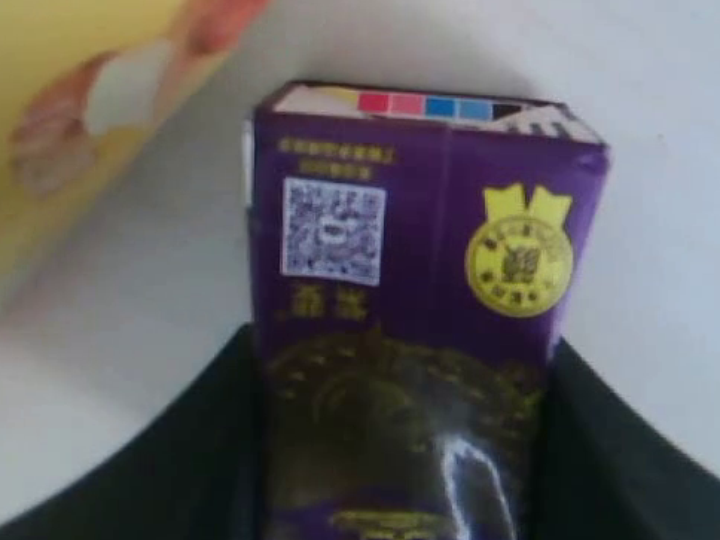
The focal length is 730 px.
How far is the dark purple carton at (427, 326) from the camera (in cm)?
8.9
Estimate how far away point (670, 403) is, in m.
0.141
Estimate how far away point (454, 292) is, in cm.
8.7
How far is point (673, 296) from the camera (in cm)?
13.5
